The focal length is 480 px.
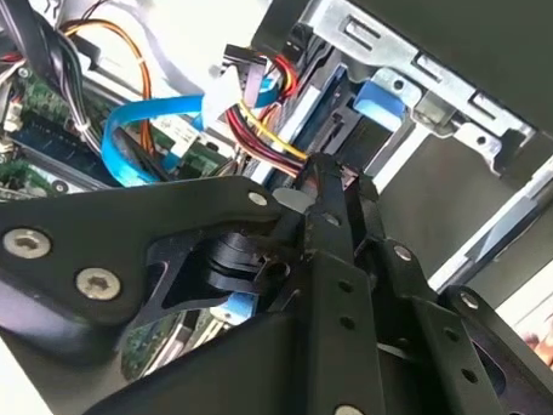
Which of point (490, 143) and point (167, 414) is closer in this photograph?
point (167, 414)

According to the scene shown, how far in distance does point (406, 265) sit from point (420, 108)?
70mm

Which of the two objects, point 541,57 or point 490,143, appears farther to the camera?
point 490,143

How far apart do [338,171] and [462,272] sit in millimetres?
70

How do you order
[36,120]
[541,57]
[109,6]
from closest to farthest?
1. [541,57]
2. [109,6]
3. [36,120]

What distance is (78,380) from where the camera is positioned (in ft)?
0.220

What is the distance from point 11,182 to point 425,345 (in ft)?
1.128

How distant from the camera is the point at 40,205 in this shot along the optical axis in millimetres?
78

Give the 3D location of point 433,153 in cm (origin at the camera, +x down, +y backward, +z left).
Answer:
(-3.3, -28.7, -9.5)

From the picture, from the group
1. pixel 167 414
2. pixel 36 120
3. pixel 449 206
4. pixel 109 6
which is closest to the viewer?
pixel 167 414

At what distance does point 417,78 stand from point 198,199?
8.2 cm

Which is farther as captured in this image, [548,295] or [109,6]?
[548,295]

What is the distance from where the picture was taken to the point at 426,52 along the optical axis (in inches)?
5.35

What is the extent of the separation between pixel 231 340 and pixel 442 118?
124mm

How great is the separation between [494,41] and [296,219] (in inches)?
2.97

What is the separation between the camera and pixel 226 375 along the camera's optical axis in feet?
0.226

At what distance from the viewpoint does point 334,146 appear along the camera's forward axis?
0.175m

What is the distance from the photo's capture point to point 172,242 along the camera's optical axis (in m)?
0.090

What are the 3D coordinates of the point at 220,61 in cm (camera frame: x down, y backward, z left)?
(-9.4, -31.5, 3.6)

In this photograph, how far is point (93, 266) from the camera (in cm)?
7.3

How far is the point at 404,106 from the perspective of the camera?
16.1cm

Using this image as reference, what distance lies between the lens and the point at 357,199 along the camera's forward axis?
146 millimetres

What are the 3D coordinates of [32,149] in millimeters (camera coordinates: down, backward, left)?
(-36, -310, 153)
